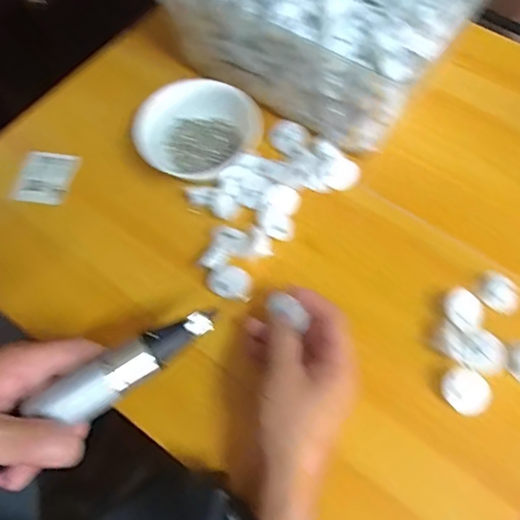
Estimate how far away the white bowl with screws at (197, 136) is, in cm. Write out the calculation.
Edge pixels: (131, 129), (263, 129)
True span ≈ 13.7 cm
Span in the image = 263 − 131 = 132 px
Focal length ≈ 500 px
Depth = focal length × true span / span in the image = 500 × 13.7 / 132 = 51.9 cm
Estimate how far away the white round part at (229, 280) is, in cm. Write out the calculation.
Edge pixels: (206, 282), (252, 282)
True span ≈ 4.2 cm
Span in the image = 252 − 206 = 46 px
Depth = focal length × true span / span in the image = 500 × 4.2 / 46 = 45.7 cm
